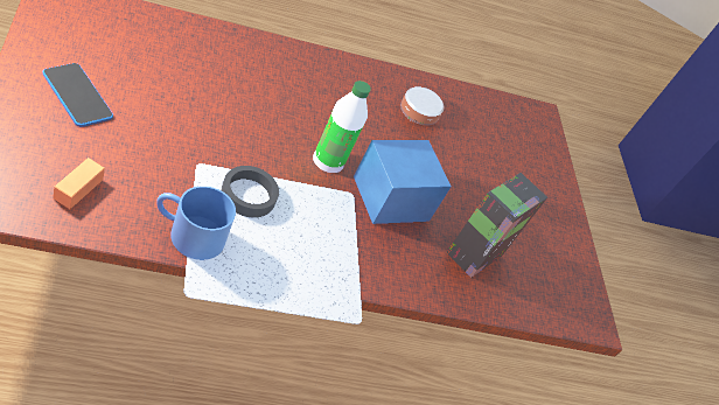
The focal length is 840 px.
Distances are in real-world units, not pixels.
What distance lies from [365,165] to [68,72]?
56.0cm

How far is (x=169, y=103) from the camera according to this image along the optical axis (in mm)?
1536

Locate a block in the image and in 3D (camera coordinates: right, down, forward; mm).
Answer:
(78, 183), at (-444, -30, 1305)

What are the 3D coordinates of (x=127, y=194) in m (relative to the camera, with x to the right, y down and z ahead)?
(-0.382, -0.014, 1.365)

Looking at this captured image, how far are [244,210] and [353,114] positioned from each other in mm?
252

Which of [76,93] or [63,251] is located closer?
[63,251]

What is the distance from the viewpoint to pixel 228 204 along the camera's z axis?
4.379ft

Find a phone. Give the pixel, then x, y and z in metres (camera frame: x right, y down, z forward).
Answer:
(77, 95), at (-0.497, -0.190, 1.459)

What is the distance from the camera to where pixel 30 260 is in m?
1.985

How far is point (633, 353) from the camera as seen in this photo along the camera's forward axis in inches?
97.53

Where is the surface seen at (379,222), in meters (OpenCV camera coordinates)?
(0.036, 0.036, 1.515)

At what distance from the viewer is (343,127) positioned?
1479 millimetres

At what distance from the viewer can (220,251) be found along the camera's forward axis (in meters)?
1.342

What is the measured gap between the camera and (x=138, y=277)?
206.1 centimetres

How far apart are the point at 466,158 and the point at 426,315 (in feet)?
1.377

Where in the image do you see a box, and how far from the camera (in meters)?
(496,224), 1.423 meters

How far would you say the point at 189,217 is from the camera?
137.0 centimetres

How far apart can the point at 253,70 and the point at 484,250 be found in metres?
0.589

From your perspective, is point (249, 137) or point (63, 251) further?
point (249, 137)
